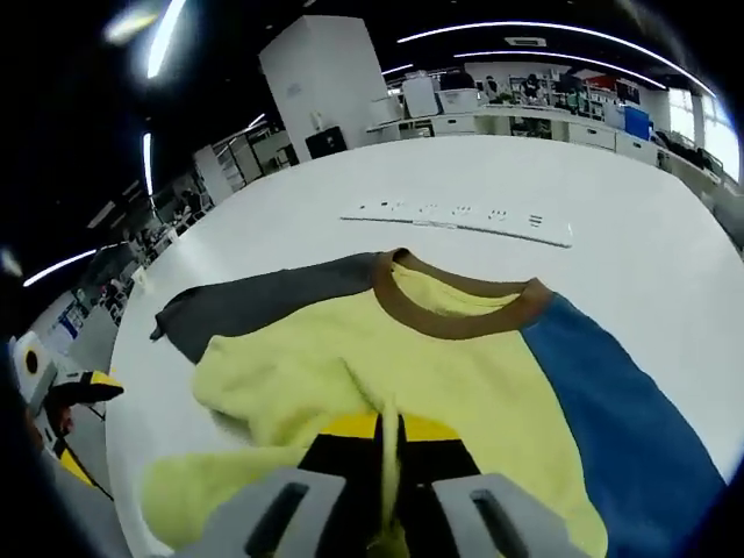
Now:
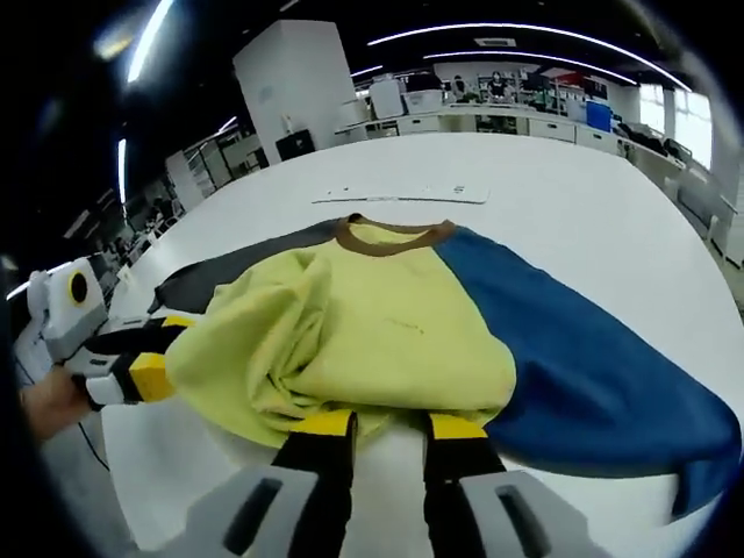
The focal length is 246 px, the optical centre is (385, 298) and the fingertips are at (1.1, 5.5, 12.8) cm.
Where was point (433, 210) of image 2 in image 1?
[503, 251]
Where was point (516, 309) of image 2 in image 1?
[618, 448]
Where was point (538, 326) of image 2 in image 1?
[640, 475]
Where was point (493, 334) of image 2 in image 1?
[589, 496]
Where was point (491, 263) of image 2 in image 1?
[594, 364]
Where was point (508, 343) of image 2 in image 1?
[604, 512]
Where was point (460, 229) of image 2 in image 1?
[558, 300]
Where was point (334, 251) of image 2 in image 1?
[372, 316]
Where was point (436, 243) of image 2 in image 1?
[525, 324]
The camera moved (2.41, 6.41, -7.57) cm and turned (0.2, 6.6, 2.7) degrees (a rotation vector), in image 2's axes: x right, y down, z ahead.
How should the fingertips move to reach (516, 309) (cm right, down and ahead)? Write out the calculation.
Match in image 1: (618, 448)
Lens distortion: too large to triangulate
Depth by eye: about 15.2 cm
Right of the camera: about 9.0 cm
Down from the camera: about 0.7 cm
Offset = (right, down, depth) - fingertips = (9.0, 0.7, 15.2) - (1.1, 5.5, 12.8) = (7.9, -4.8, 2.4) cm
Between the fingers? no
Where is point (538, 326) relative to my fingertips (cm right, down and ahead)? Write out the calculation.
Match in image 1: (640, 475)
Lens distortion: too large to triangulate
Depth by eye: about 13.8 cm
Right of the camera: about 10.1 cm
Down from the camera: about 1.8 cm
Offset = (right, down, depth) - fingertips = (10.1, 1.8, 13.8) - (1.1, 5.5, 12.8) = (9.0, -3.7, 1.0) cm
Between the fingers? no
